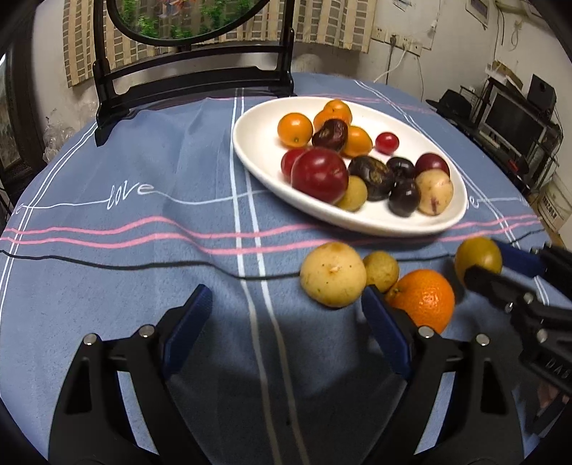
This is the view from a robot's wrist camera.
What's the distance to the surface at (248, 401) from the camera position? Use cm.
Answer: The surface at (248, 401) has a depth from the camera of 8.8cm.
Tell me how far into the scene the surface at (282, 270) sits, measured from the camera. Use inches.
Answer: The depth of the surface at (282, 270) is 5.5in.
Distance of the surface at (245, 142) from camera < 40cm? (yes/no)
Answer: Yes
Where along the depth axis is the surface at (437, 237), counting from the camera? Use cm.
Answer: The surface at (437, 237) sits 16.6cm from the camera.
